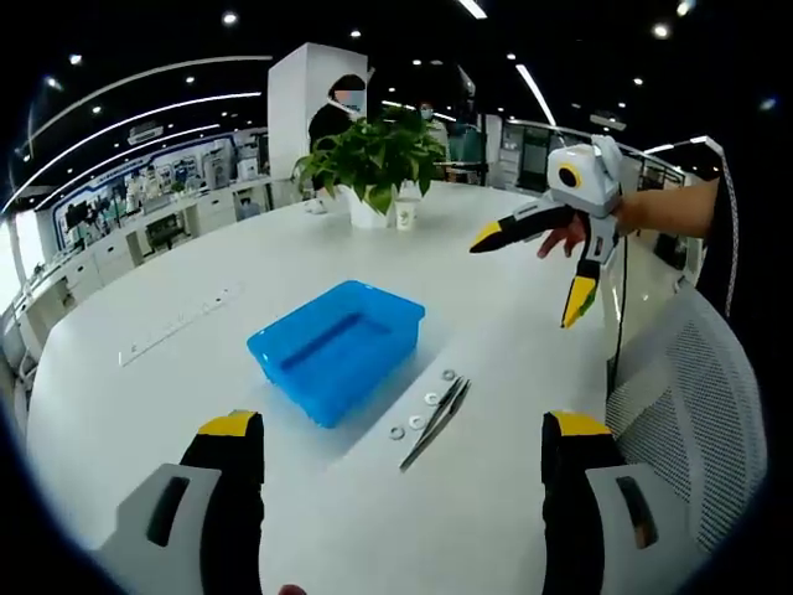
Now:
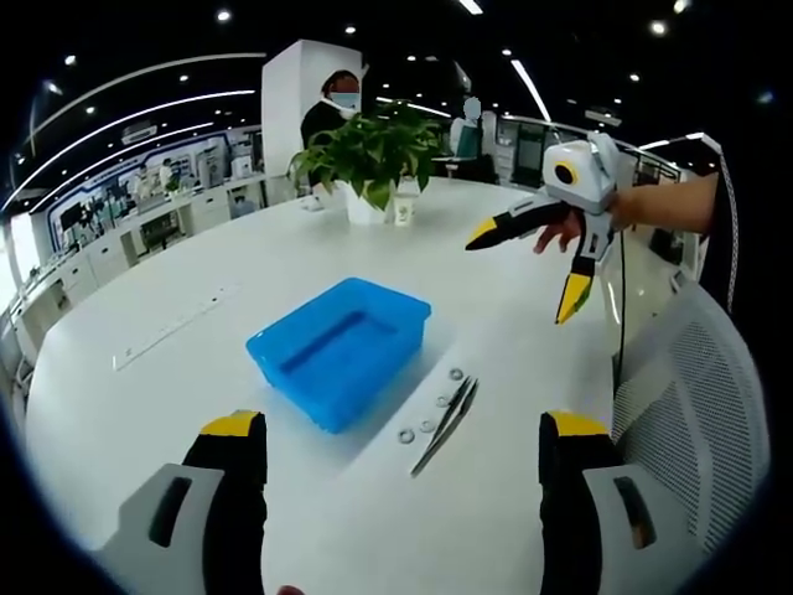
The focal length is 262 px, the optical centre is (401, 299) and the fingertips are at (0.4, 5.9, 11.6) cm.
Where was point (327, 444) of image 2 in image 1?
[322, 439]
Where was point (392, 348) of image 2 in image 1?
[386, 348]
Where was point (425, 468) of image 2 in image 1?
[413, 463]
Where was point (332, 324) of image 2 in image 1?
[330, 324]
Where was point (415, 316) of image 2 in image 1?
[410, 318]
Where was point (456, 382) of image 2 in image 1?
[448, 382]
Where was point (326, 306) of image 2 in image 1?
[324, 308]
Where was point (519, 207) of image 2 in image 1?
[523, 211]
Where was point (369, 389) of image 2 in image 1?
[364, 387]
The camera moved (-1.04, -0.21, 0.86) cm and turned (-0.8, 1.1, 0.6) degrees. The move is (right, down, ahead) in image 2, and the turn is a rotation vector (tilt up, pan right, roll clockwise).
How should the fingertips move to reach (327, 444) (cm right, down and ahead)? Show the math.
Match in image 1: (322, 439)
Lens distortion: too large to triangulate
Estimated depth ≈ 19.7 cm
Right of the camera ≈ -6.4 cm
Down from the camera ≈ 12.6 cm
Offset = (right, down, depth) - fingertips = (-6.4, 12.6, 19.7) - (0.4, 5.9, 11.6) = (-6.8, 6.7, 8.1) cm
Between the fingers? no
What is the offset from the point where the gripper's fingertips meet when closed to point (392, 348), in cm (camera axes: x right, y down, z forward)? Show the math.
Match in image 1: (386, 348)
Lens distortion: too large to triangulate
Estimated depth ≈ 24.0 cm
Right of the camera = (x - centre x) * depth / focal length = (392 - 401) * 24.0 / 262 = -0.8 cm
Down from the camera = (y - centre y) * depth / focal length = (348 - 299) * 24.0 / 262 = 4.5 cm
Offset = (right, down, depth) - fingertips = (-0.8, 4.5, 24.0) - (0.4, 5.9, 11.6) = (-1.2, -1.4, 12.4) cm
Between the fingers? no
